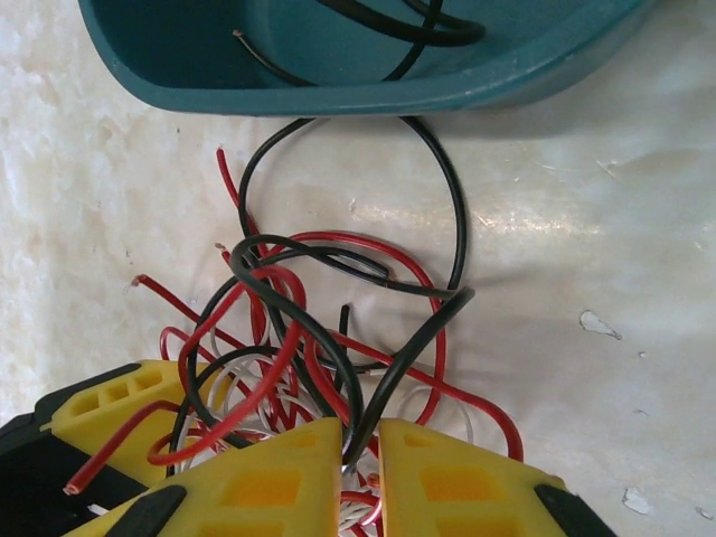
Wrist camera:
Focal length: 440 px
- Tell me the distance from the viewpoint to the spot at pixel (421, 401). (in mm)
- 162 millimeters
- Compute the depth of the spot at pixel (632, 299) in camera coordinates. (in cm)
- 12.3 centimeters
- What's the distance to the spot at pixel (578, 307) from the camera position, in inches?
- 5.2 inches
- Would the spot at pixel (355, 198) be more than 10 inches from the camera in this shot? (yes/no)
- no
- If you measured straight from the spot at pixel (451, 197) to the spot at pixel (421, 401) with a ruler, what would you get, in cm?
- 7.4 centimeters
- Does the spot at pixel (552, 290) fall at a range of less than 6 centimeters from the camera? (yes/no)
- no
